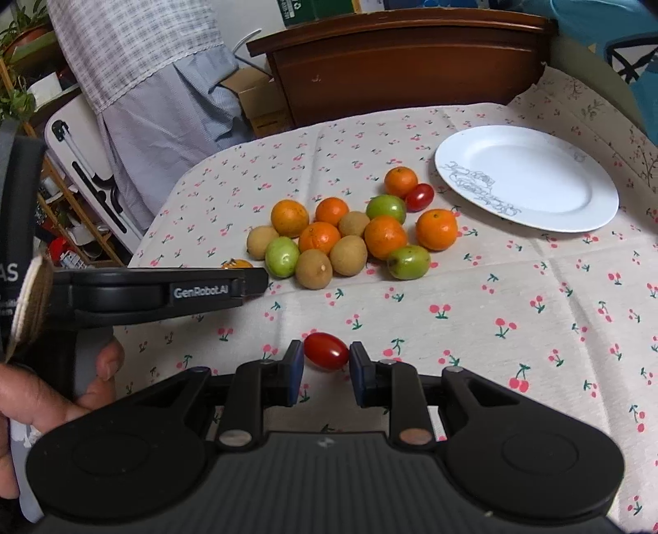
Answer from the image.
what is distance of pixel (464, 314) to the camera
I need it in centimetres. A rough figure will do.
18 cm.
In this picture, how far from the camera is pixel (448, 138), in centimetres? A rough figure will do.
30 cm.
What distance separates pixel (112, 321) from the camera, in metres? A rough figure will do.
0.09 m.
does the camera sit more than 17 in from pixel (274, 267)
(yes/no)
No.
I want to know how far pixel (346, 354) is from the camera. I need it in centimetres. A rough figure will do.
15 cm.
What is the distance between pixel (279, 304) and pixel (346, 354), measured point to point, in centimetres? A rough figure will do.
8 cm.
